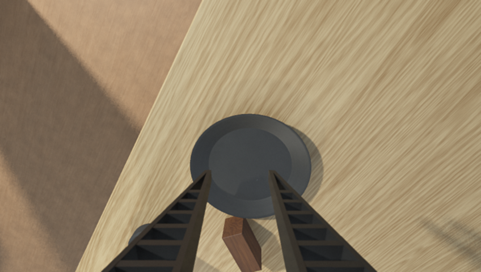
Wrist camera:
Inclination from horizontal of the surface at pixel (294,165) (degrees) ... 26 deg
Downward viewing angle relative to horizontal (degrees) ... 67 deg
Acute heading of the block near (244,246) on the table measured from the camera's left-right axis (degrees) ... 67 deg
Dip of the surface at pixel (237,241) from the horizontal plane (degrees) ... 0 deg
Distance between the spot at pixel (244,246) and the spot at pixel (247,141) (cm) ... 15 centimetres
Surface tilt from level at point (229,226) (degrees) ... 90 deg
